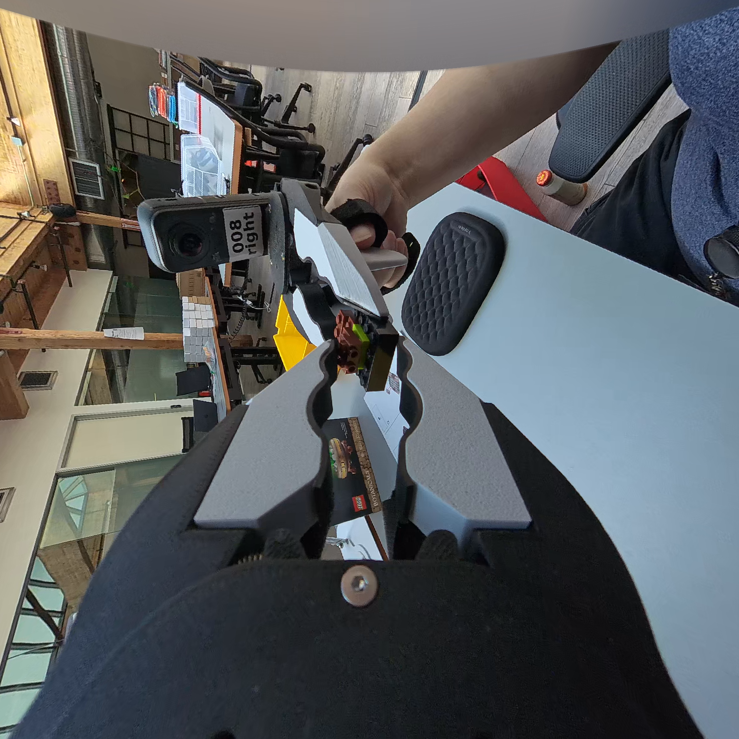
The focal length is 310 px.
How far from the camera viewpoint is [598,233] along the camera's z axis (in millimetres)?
395

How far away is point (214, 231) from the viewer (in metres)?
0.220

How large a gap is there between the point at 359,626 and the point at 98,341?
5.387 meters

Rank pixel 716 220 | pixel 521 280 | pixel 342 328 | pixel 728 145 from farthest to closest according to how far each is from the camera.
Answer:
pixel 521 280 > pixel 716 220 > pixel 728 145 > pixel 342 328

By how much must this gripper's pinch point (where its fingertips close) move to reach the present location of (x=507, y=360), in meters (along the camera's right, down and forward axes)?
(0.163, 0.003, 0.211)

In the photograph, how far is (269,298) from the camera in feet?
13.578

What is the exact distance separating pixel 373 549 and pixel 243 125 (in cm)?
184.2

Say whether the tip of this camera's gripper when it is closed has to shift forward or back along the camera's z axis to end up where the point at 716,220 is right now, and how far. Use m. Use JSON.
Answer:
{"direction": "forward", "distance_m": 0.064}

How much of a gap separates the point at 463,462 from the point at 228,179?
1.812 m

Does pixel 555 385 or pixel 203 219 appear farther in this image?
pixel 555 385

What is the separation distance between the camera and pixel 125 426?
4720 mm

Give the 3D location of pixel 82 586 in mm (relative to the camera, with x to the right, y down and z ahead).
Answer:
(-3479, 2638, 3764)

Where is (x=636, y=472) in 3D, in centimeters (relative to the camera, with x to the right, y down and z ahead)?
(22.7, 8.8, 26.4)

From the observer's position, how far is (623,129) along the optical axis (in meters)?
0.336

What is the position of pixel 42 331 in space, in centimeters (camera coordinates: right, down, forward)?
(-403.3, -46.7, 381.9)

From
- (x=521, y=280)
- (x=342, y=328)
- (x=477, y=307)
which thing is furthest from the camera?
(x=477, y=307)

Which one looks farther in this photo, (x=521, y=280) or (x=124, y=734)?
(x=521, y=280)

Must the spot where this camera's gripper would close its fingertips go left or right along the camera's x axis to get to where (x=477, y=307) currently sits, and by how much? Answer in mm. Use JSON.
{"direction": "right", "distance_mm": 136}

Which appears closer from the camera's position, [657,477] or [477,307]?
[657,477]

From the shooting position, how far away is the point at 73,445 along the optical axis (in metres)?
4.270

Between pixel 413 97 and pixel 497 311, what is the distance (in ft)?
5.884

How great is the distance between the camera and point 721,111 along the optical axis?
0.170m

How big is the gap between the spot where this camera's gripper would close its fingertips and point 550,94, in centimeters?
28.2

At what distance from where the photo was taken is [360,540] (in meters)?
0.655

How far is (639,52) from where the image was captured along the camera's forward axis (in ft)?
1.039

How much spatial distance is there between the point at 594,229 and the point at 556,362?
22.0cm

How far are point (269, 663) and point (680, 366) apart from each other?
32.4 centimetres
